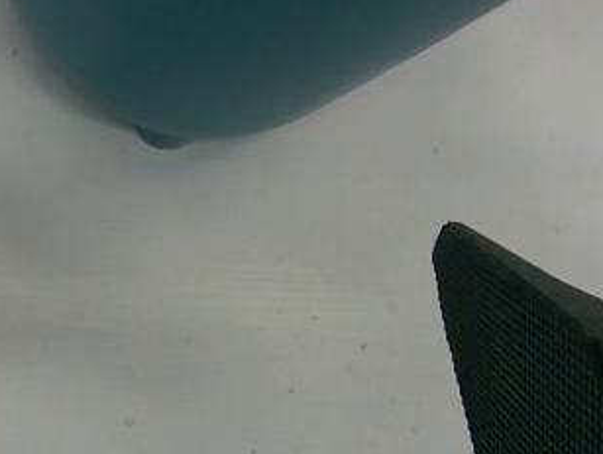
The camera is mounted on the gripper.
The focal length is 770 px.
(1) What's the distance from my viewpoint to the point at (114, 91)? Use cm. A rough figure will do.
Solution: around 32 cm
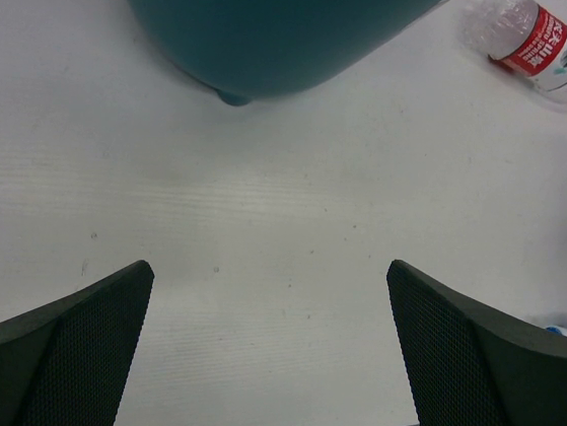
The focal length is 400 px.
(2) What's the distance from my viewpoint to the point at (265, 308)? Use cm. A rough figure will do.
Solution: around 33 cm
